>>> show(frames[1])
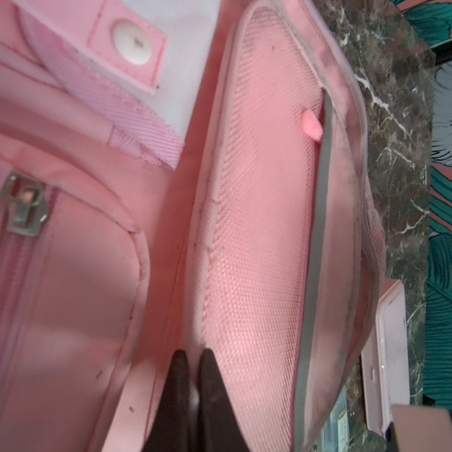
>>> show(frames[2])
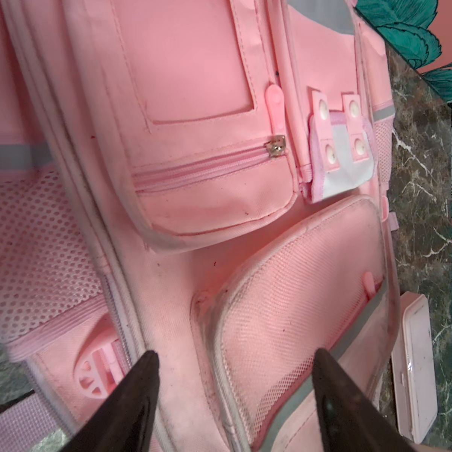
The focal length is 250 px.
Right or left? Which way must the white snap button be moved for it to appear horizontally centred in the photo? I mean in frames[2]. left
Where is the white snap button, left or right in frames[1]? left
